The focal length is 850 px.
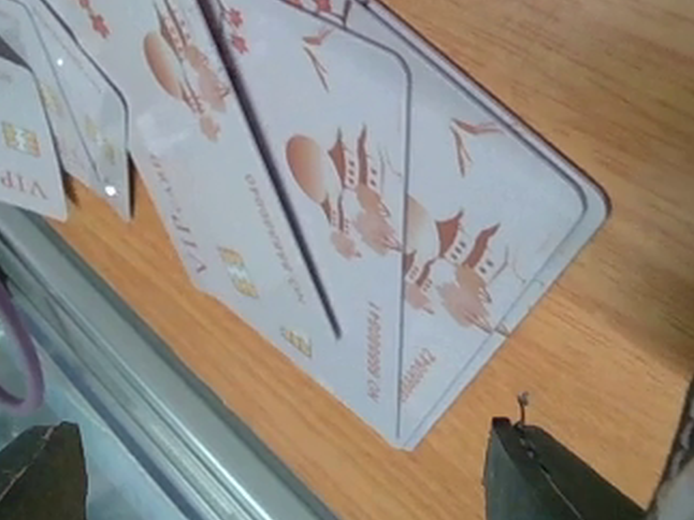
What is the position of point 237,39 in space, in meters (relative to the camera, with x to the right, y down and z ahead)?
(-0.017, -0.035, 0.129)

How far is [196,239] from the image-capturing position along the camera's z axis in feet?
0.598

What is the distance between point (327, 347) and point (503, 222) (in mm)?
63

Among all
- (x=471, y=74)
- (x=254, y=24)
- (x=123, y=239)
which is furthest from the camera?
(x=123, y=239)

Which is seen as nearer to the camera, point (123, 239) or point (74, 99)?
point (74, 99)

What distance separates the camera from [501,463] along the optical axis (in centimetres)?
9.7

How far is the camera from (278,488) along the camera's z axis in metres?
0.251

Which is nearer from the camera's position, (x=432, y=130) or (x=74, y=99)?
(x=432, y=130)

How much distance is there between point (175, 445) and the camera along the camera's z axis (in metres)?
0.289

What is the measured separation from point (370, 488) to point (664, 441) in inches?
3.54

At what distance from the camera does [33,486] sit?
8.2 cm

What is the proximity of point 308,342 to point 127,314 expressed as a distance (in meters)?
0.125

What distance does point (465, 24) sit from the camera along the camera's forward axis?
0.315 ft

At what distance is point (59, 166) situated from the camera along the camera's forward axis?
0.747 ft

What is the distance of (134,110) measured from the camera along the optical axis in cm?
17.0

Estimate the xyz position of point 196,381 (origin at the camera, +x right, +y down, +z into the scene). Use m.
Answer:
(-0.046, 0.036, 0.259)

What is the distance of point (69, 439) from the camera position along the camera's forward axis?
9.6 cm

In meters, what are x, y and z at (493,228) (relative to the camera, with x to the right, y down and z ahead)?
(0.019, -0.004, 0.112)

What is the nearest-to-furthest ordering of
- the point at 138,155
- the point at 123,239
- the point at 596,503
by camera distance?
the point at 596,503 → the point at 138,155 → the point at 123,239

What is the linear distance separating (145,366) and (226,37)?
16.5 centimetres

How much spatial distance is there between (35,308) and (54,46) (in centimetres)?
18.7

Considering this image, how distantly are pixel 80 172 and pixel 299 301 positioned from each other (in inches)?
3.41

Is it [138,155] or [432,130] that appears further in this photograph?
[138,155]
